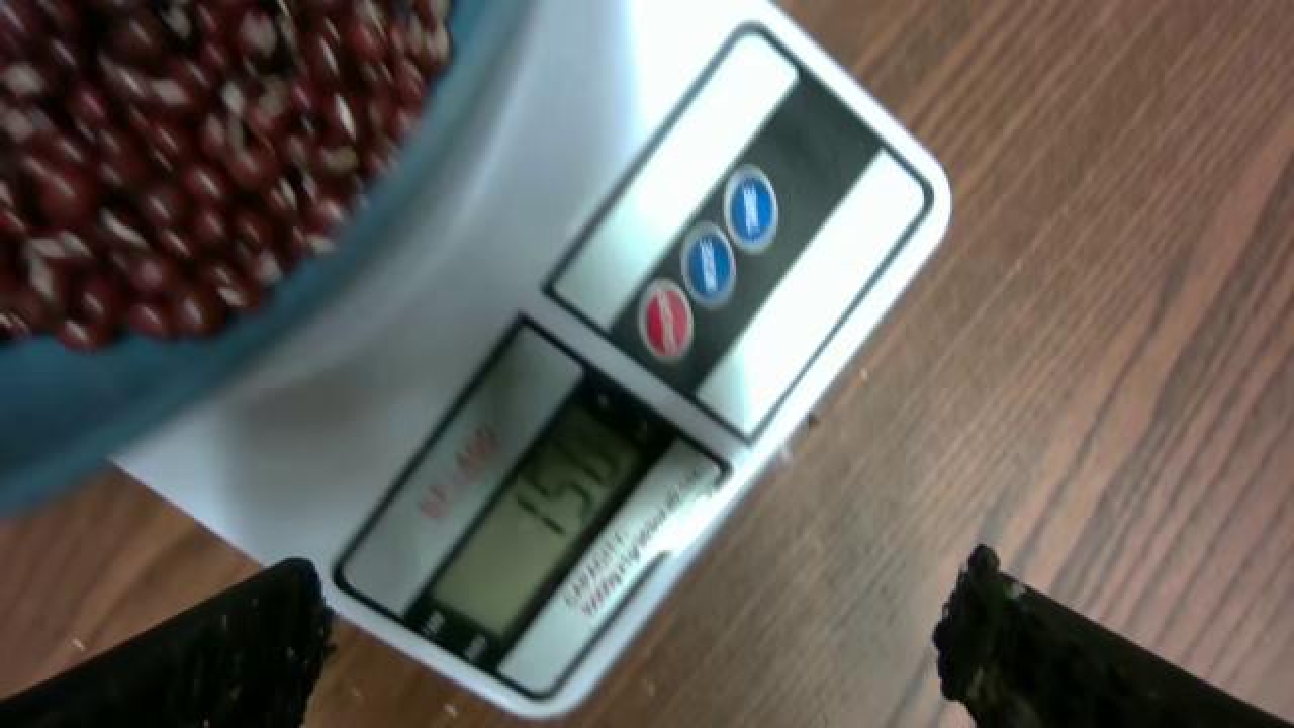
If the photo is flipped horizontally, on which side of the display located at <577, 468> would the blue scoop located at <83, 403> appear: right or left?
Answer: Right.
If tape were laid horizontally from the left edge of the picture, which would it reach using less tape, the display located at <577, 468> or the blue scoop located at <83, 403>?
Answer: The blue scoop.
